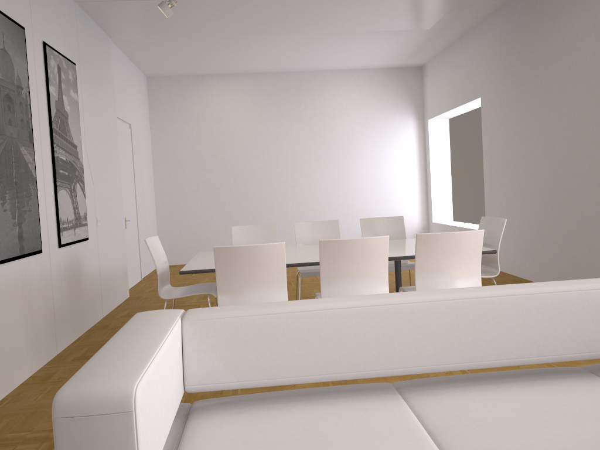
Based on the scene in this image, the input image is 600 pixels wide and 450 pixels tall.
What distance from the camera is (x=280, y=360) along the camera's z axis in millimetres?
1772

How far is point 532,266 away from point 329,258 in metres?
3.86

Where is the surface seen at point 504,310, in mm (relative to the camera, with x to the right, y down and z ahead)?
(730, 343, 1852)

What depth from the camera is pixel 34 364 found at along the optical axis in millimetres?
3921

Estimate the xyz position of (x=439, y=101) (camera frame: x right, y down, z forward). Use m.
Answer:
(2.45, -1.99, 9.14)

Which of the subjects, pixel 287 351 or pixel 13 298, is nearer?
pixel 287 351

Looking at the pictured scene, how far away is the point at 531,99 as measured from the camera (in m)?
6.10

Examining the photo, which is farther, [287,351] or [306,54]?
[306,54]

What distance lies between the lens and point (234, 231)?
542 cm

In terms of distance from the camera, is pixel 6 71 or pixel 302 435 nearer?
pixel 302 435

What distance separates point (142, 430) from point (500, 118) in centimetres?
672

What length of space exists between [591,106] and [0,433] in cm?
547

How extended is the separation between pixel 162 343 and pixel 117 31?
19.1ft

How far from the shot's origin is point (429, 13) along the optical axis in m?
6.33

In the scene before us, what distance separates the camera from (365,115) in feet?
32.5

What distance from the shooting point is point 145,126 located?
917 centimetres

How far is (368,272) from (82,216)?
309 cm

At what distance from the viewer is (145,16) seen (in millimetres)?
5884

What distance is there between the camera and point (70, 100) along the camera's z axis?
16.3 feet

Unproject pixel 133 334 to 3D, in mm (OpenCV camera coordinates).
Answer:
(-503, 364, 1567)

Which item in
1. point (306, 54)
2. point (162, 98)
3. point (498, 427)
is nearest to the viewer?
point (498, 427)

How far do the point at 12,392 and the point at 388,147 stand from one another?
7817mm

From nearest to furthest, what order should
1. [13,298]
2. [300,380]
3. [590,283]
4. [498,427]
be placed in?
[498,427]
[300,380]
[590,283]
[13,298]
